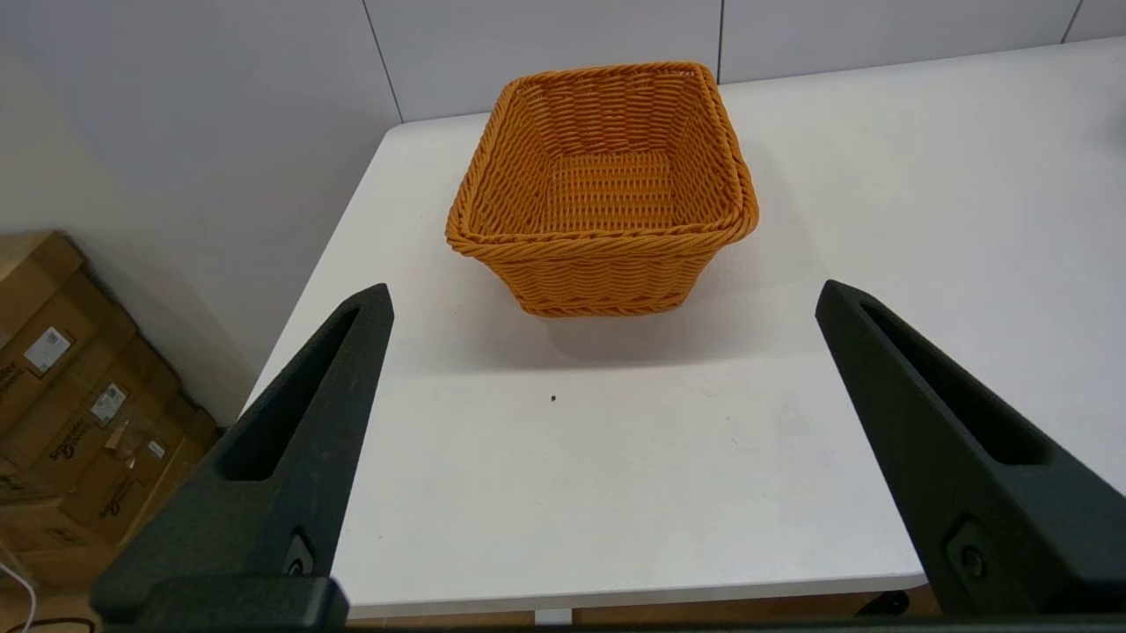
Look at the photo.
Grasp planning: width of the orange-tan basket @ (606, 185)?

19.9cm.

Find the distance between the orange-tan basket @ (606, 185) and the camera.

54.1cm.

